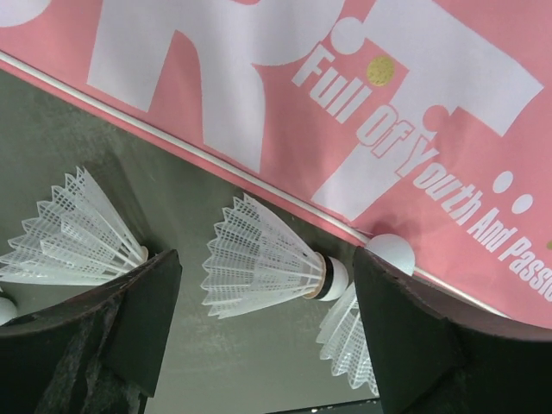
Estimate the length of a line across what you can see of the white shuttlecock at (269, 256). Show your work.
Actual span ≈ 5.1 cm
Edges: (261, 205), (277, 302)
Span in the image = √((277 - 261)² + (302 - 205)²) = 98 px
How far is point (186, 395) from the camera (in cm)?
28.0
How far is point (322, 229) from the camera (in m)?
0.199
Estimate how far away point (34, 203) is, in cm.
19.1
